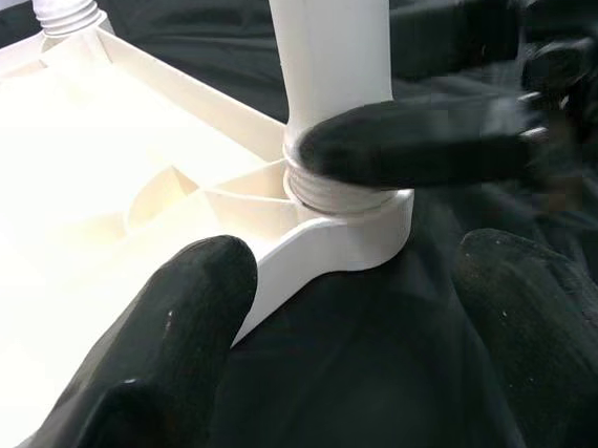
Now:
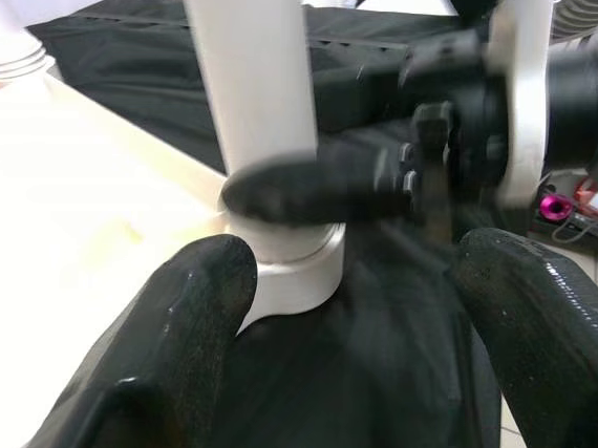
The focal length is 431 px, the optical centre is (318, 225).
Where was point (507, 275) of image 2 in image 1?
on the gripper
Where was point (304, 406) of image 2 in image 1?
[369, 370]
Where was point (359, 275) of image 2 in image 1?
[430, 231]
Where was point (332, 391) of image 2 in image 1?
[399, 356]
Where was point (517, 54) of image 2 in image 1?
out of view
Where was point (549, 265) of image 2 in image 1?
on the gripper
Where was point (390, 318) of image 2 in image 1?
hidden
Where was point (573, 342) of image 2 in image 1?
on the gripper
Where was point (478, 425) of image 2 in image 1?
hidden
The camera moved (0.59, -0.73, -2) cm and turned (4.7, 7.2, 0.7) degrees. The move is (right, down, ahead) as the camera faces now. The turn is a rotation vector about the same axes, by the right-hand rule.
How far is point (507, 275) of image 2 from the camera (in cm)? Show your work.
Match in image 1: it moves with the camera, so can't triangulate
Depth by eye: about 7.8 cm
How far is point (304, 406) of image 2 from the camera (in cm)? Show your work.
Match in image 1: (369, 370)
Lens distortion: small
With the camera's turn undone = (369, 370) rotated by (-4.7, -7.2, -0.7) degrees = (317, 409)
Parallax in x = 317 - 304 = 13 px
Pixels from centre = 317 - 318 = -1 px
Depth = (focal length * move right - pixels from centre * move ahead) / parallax = (431 * 0.59 - (-1) * (-2)) / 13 = (254.29 - 2) / 13 = 252.29 / 13 = 19.4 cm
